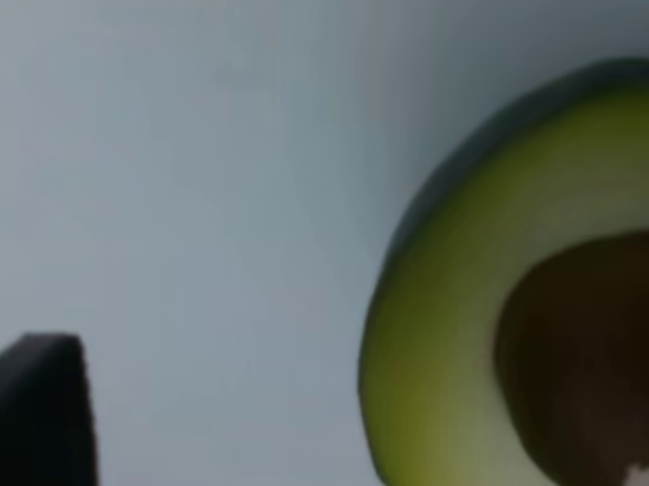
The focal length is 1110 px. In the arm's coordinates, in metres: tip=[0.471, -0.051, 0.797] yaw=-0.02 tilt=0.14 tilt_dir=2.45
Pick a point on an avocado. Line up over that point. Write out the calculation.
Avocado: pixel (613, 331)
Spot straight below the gripper: (482, 265)
Offset right in the image ≈ 0.017 m
Offset up in the image ≈ -0.005 m
Image right, in the arm's axes = (cos(yaw), sin(yaw)) = (cos(-0.02), sin(-0.02)) = (1.000, -0.020)
Image up, in the arm's axes = (-sin(yaw), cos(yaw)) = (0.020, 1.000)
Move = offset right · image right + offset up · image up = 0.017 · (1.000, -0.020) + (-0.005) · (0.020, 1.000) = (0.017, -0.005) m
Goal = tip + move = (0.471, -0.051) + (0.017, -0.005) = (0.488, -0.056) m
Length of the move = √(0.017² + (-0.005)²) = 0.018 m
Lined up before moving (within 0.02 m)? 0.018 < 0.02, so yes
